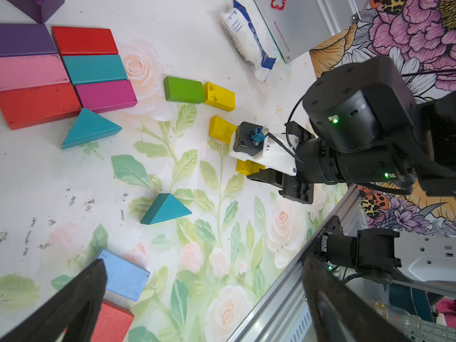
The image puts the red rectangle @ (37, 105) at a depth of 19.0 centimeters.
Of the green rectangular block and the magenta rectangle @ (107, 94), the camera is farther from the green rectangular block.
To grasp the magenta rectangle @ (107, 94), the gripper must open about 3.2 centimeters.
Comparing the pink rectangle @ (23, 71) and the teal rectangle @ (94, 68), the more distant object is the teal rectangle.
